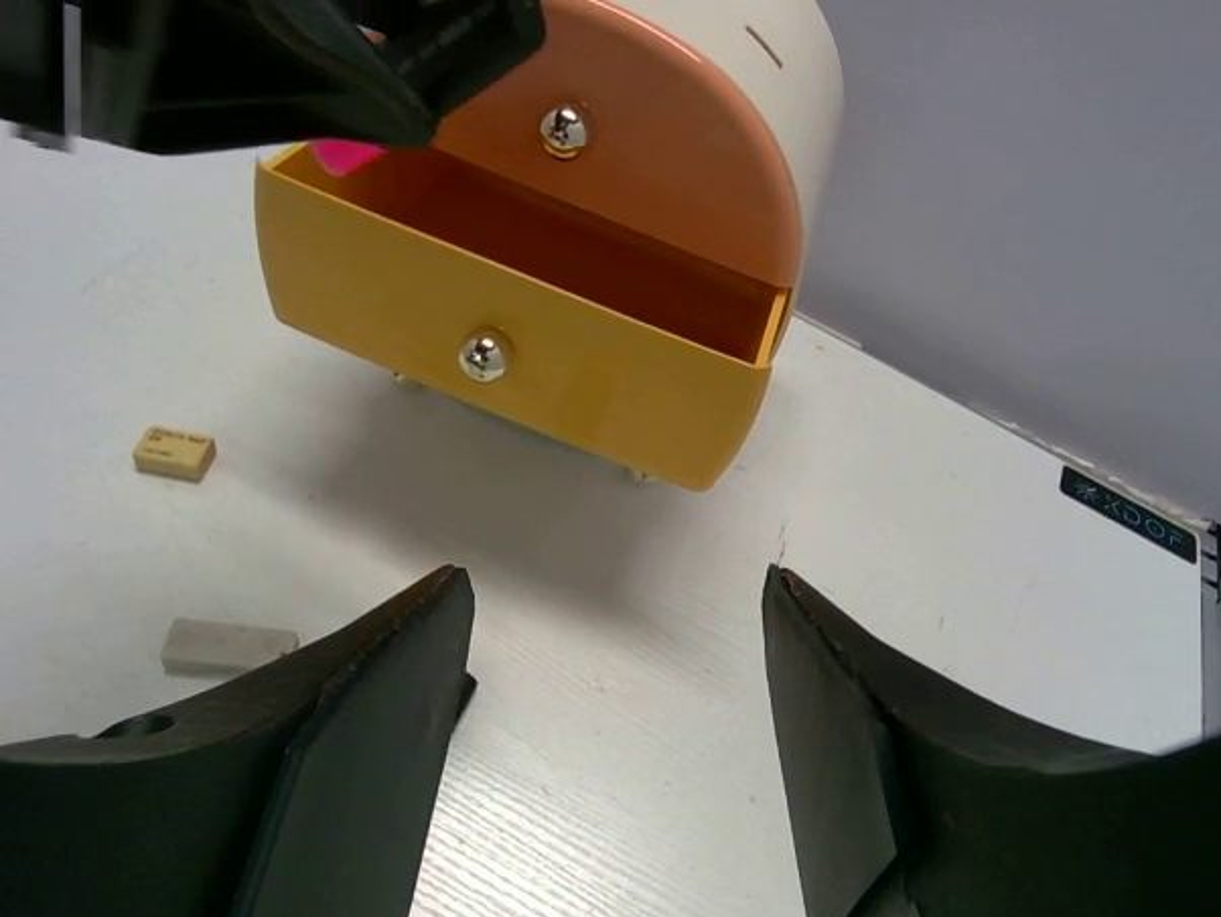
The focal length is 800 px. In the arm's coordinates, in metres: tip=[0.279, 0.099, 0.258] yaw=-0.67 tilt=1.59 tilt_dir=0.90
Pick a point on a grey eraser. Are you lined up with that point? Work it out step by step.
Grey eraser: pixel (199, 648)
Where the gripper would land if lowered vertically: (498, 904)
Gap right in the picture ~ -0.148 m
Gap up in the picture ~ 0.095 m
Picture right, in the arm's axes = (cos(yaw), sin(yaw)) = (cos(-0.67), sin(-0.67)) = (0.784, -0.621)
Picture up, in the arm's axes = (-sin(yaw), cos(yaw)) = (0.621, 0.784)
Move = gap right * picture right + gap up * picture up = -0.148 * (0.784, -0.621) + 0.095 * (0.621, 0.784) = (-0.057, 0.166) m
New position = tip + move = (0.279, 0.099) + (-0.057, 0.166) = (0.222, 0.265) m
Distance to move = sqrt((-0.057)**2 + 0.166**2) = 0.176 m
Lined up (within 0.02 m)? 0.176 >= 0.02, so no
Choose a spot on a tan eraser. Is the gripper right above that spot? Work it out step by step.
Tan eraser: pixel (177, 455)
Where the gripper would land if lowered vertically: (498, 904)
Gap right in the picture ~ -0.194 m
Gap up in the picture ~ 0.198 m
Picture right, in the arm's axes = (cos(yaw), sin(yaw)) = (cos(-0.67), sin(-0.67)) = (0.784, -0.621)
Picture up, in the arm's axes = (-sin(yaw), cos(yaw)) = (0.621, 0.784)
Move = gap right * picture right + gap up * picture up = -0.194 * (0.784, -0.621) + 0.198 * (0.621, 0.784) = (-0.029, 0.276) m
New position = tip + move = (0.279, 0.099) + (-0.029, 0.276) = (0.250, 0.375) m
Distance to move = sqrt((-0.029)**2 + 0.276**2) = 0.278 m
Lined up (within 0.02 m)? 0.278 >= 0.02, so no
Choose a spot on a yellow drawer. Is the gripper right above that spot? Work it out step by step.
Yellow drawer: pixel (637, 343)
Where the gripper would land if lowered vertically: (498, 904)
Gap right in the picture ~ 0.018 m
Gap up in the picture ~ 0.167 m
Picture right, in the arm's axes = (cos(yaw), sin(yaw)) = (cos(-0.67), sin(-0.67)) = (0.784, -0.621)
Picture up, in the arm's axes = (-sin(yaw), cos(yaw)) = (0.621, 0.784)
Move = gap right * picture right + gap up * picture up = 0.018 * (0.784, -0.621) + 0.167 * (0.621, 0.784) = (0.118, 0.120) m
New position = tip + move = (0.279, 0.099) + (0.118, 0.120) = (0.397, 0.219) m
Distance to move = sqrt(0.118**2 + 0.120**2) = 0.168 m
Lined up (within 0.02 m)? 0.168 >= 0.02, so no
